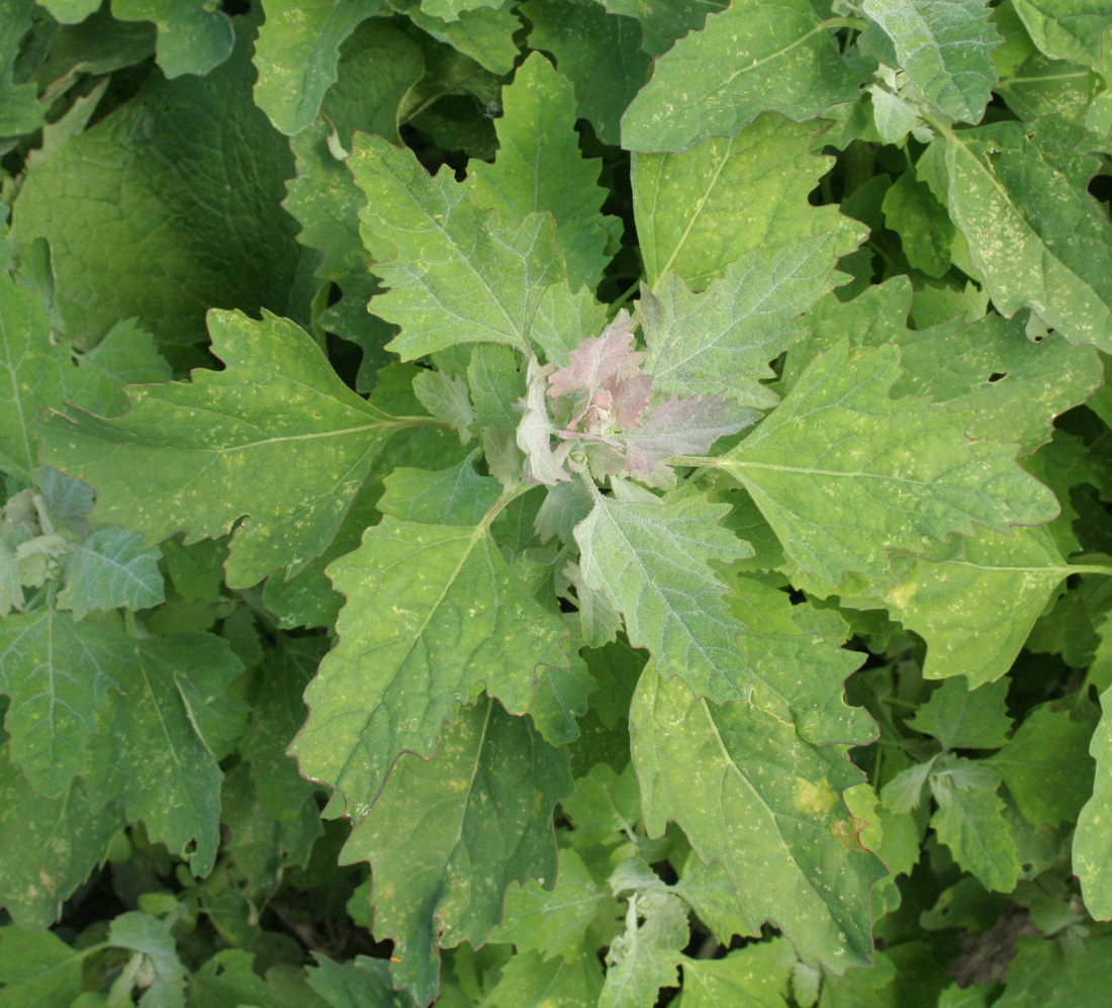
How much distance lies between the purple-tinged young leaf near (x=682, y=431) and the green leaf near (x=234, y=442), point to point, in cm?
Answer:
8.0
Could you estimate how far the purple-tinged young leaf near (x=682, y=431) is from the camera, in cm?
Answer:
24.2
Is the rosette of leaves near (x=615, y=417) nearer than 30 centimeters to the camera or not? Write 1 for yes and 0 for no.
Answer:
1
